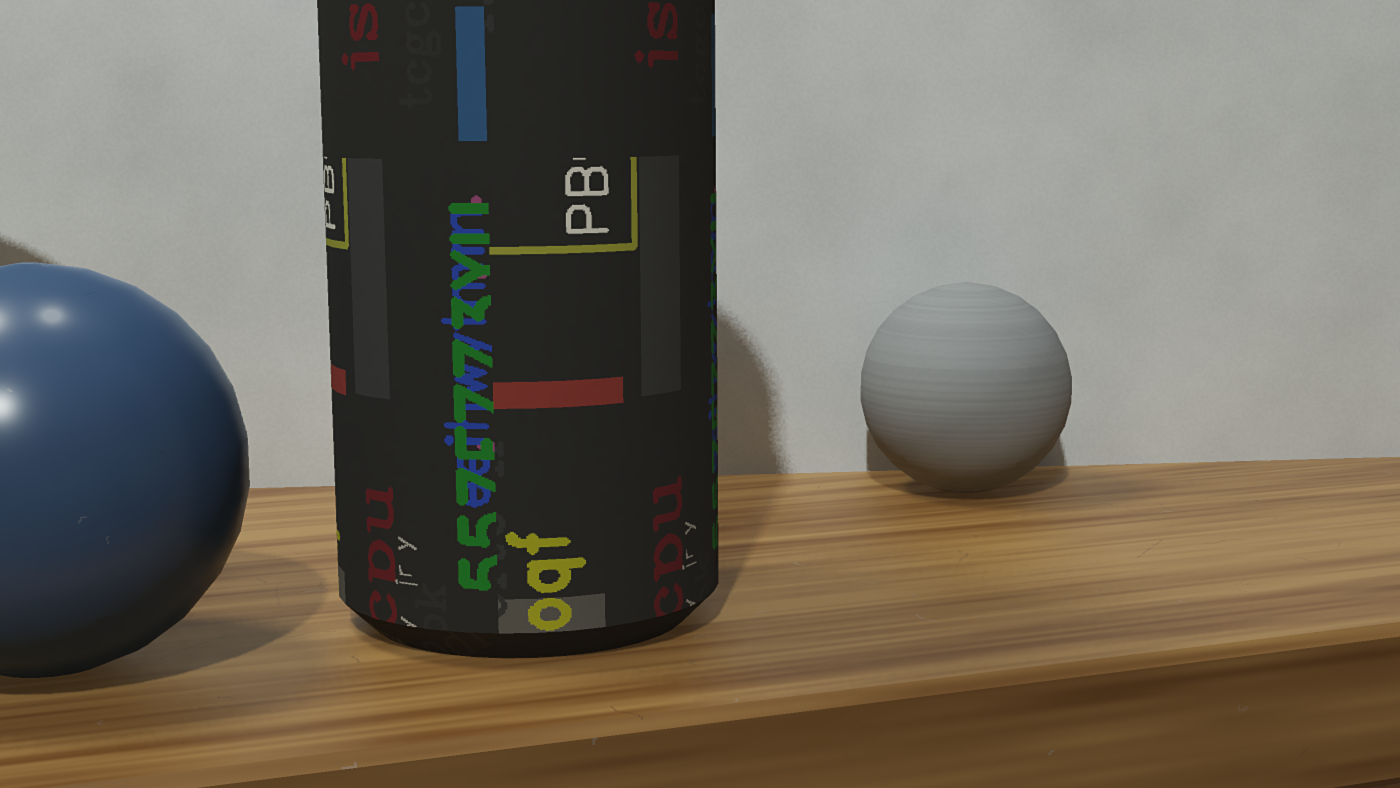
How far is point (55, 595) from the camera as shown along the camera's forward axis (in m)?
0.282

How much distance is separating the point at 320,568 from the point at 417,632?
70mm

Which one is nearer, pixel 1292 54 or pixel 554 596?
pixel 554 596

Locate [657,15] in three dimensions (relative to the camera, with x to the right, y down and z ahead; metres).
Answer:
(-0.007, -0.061, 0.305)

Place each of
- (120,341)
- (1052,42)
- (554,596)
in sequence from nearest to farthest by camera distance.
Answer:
(120,341) → (554,596) → (1052,42)

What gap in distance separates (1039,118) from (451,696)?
24.0 centimetres

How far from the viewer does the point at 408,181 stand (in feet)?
0.992

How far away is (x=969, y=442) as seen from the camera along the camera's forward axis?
426 millimetres

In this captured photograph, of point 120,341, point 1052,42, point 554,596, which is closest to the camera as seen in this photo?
point 120,341

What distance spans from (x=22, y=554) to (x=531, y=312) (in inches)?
3.33

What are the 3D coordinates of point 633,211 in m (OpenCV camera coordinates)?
(-0.011, -0.029, 0.306)

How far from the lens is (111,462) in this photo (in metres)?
0.281

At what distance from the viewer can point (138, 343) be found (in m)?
0.291

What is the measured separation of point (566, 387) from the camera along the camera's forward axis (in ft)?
1.000

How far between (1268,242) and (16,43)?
0.307m

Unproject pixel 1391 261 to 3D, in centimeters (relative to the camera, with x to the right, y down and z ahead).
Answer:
(17.6, -3.4, 48.2)

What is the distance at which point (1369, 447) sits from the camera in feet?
1.605

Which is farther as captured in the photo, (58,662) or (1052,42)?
(1052,42)

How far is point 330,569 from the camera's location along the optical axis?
379mm

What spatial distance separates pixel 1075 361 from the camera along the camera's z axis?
477mm

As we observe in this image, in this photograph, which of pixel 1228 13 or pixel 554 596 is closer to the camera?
pixel 554 596

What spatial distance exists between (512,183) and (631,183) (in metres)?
0.020

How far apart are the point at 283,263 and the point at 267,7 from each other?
2.37 inches
